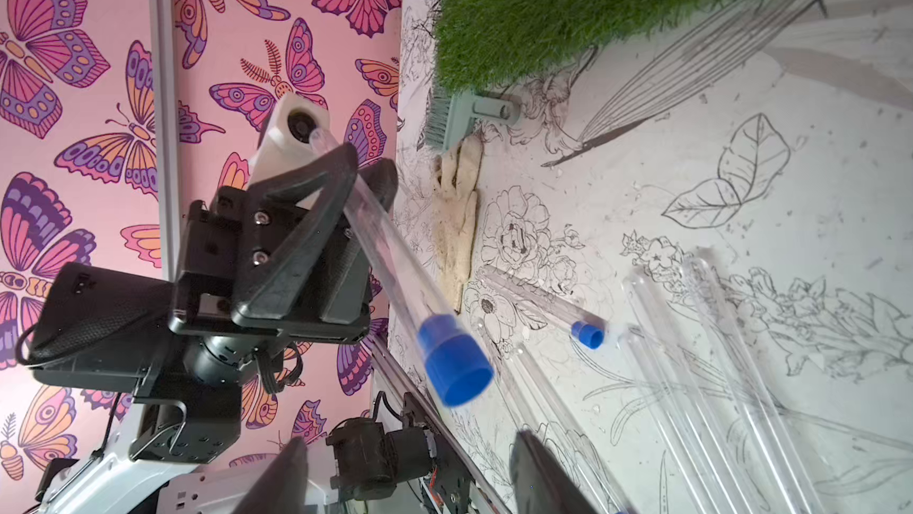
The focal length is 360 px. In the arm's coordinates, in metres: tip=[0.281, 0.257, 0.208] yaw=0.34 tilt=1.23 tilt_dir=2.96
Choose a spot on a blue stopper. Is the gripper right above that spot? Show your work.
Blue stopper: pixel (454, 364)
Spot straight below the gripper: (803, 375)
Gap right in the image ≈ 0.011 m (as if seen from straight overhead; perspective puts the point's pixel left of the landing spot)
Gap up in the image ≈ 0.025 m
Image right, in the arm's axes = (cos(yaw), sin(yaw)) = (cos(0.34), sin(0.34)) = (0.943, 0.333)
Image up, in the arm's axes = (-sin(yaw), cos(yaw)) = (-0.333, 0.943)
Move = gap right × image right + gap up × image up = 0.011 × (0.943, 0.333) + 0.025 × (-0.333, 0.943) = (0.002, 0.027) m
New position = tip + move = (0.281, 0.257) + (0.002, 0.027) = (0.283, 0.284) m
Length of the move = √(0.002² + 0.027²) = 0.027 m
Lined up (within 0.02 m)? 0.027 ≥ 0.02, so no
